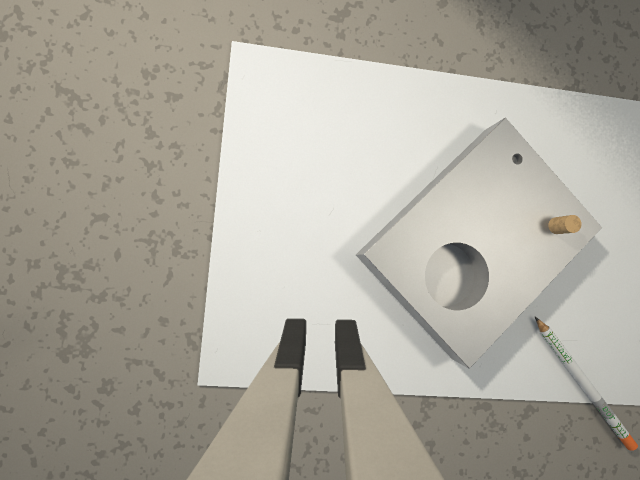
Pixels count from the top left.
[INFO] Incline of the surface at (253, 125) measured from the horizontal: 0 deg
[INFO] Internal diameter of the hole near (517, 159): 0.4 in
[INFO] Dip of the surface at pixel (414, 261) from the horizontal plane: 0 deg
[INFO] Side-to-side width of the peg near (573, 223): 0.5 in
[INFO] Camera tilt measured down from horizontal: 83 deg
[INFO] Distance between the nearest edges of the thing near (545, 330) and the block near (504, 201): 1.0 in
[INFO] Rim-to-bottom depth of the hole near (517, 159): 0.3 in
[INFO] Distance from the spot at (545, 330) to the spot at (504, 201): 4.6 in
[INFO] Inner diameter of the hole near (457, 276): 2.0 in
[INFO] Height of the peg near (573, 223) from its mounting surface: 0.7 in
